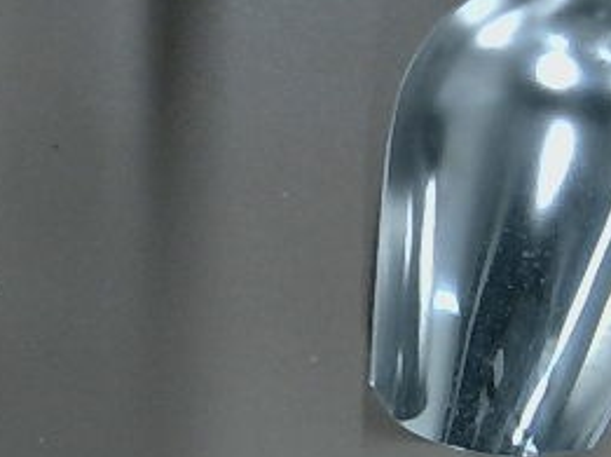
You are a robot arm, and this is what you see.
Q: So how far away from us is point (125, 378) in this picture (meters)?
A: 0.353 m
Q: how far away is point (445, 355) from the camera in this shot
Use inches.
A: 13.4 in
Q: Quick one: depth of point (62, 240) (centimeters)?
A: 35.7 cm
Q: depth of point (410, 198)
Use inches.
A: 13.2 in
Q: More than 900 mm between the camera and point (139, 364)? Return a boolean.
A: false
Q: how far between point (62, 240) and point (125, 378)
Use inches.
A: 2.0 in
